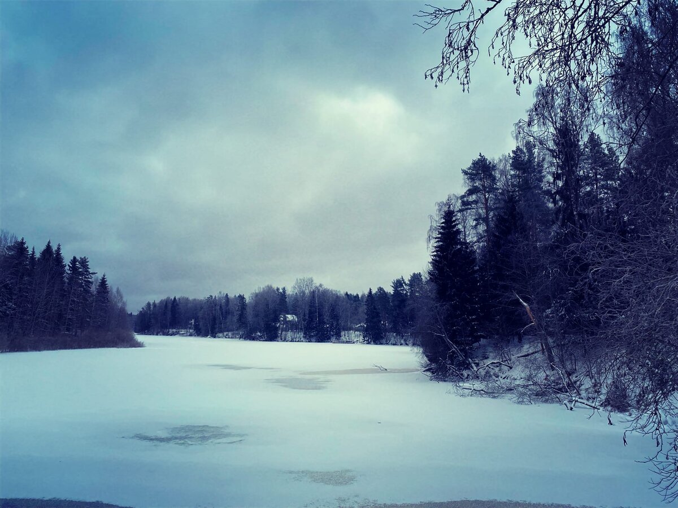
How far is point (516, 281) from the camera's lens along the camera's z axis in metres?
16.8

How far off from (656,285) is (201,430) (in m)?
8.16

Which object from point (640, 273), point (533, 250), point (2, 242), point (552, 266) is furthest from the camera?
point (2, 242)

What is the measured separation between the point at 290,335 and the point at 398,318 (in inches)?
1020

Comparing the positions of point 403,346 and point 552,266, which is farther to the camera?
point 403,346

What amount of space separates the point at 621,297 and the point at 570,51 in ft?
8.61

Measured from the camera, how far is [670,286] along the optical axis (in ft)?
10.4

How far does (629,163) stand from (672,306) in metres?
1.43

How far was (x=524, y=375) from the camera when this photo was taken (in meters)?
15.5

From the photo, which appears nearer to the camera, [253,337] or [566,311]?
[566,311]

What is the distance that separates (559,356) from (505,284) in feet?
15.9

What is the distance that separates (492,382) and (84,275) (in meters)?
51.4

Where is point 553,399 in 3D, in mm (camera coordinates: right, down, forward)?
(6399, 4347, 12367)

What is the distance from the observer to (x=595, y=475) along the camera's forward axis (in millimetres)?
6152

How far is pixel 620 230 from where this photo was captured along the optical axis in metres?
4.58

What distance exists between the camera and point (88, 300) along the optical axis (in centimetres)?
5150

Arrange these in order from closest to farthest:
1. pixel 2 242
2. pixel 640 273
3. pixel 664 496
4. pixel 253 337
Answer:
pixel 640 273
pixel 664 496
pixel 2 242
pixel 253 337

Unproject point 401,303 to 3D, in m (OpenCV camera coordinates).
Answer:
(9.30, 7.30, 61.31)

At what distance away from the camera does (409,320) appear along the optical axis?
53.4m

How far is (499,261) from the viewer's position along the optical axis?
63.9 feet

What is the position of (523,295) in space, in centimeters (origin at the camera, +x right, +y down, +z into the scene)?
(673, 152, 1516)

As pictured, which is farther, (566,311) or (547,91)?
(566,311)

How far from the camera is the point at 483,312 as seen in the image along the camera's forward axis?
20.1m
